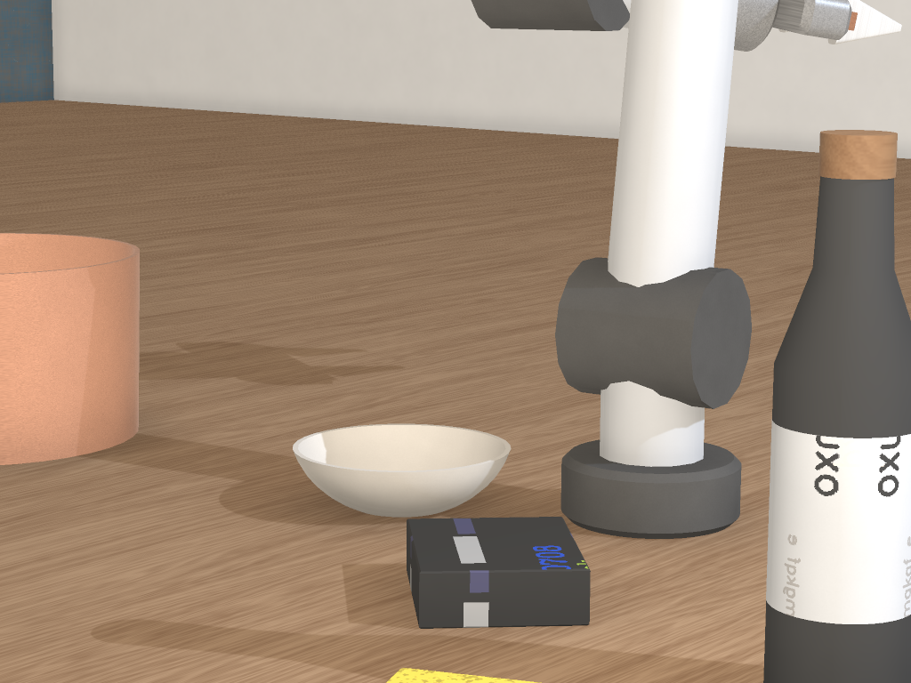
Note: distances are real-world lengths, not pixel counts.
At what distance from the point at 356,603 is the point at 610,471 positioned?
181 millimetres

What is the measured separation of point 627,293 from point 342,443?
204 millimetres

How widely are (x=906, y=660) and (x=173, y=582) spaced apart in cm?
36.2

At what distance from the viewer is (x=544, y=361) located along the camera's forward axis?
1.62 m

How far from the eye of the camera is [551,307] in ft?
6.15

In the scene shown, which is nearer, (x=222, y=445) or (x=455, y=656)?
(x=455, y=656)

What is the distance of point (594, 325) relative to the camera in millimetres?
1122

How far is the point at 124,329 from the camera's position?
1.32 metres

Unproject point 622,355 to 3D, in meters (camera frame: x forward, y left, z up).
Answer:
(1.116, -0.087, -0.007)

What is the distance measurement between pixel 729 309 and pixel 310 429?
351 mm

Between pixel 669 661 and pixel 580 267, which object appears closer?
pixel 669 661

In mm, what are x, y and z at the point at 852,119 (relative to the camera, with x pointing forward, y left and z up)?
(3414, -634, 354)

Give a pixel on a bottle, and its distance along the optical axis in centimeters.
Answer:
[843, 440], 83.0 centimeters

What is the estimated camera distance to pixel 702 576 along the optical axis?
3.443 feet

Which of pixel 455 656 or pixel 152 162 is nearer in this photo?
pixel 455 656

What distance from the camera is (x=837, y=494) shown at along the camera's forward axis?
32.84 inches

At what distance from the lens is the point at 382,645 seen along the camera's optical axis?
0.94 m

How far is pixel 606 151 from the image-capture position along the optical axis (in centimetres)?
345.3
